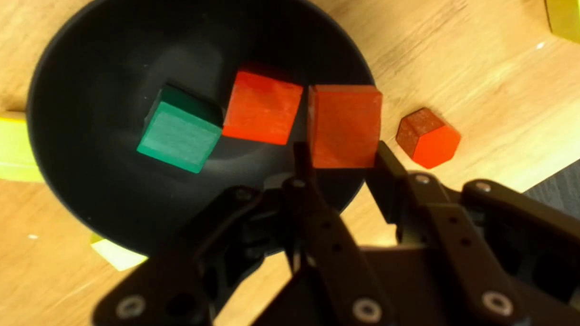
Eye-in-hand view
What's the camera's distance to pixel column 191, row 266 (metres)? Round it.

approx. 0.09 metres

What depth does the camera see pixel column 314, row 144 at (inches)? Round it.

approx. 6 inches

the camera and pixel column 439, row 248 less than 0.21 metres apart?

yes

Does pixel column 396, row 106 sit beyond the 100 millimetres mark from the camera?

yes

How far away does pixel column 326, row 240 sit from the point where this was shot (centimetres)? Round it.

approx. 9 centimetres

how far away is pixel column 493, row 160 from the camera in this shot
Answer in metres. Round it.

approx. 0.30 metres

